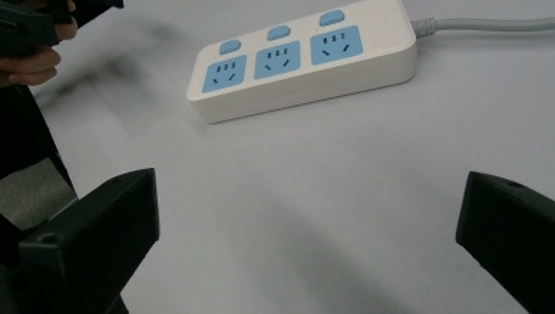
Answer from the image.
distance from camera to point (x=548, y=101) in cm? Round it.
Roughly 17 centimeters from the viewpoint.
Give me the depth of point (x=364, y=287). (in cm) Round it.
Approximately 15 centimeters.
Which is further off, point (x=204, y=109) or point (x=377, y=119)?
My answer is point (x=204, y=109).
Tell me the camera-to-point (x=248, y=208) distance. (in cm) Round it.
20 centimeters.
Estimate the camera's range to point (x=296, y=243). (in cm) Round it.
The depth is 17 centimeters.
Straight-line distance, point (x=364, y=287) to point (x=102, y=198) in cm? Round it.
The distance is about 13 centimeters.
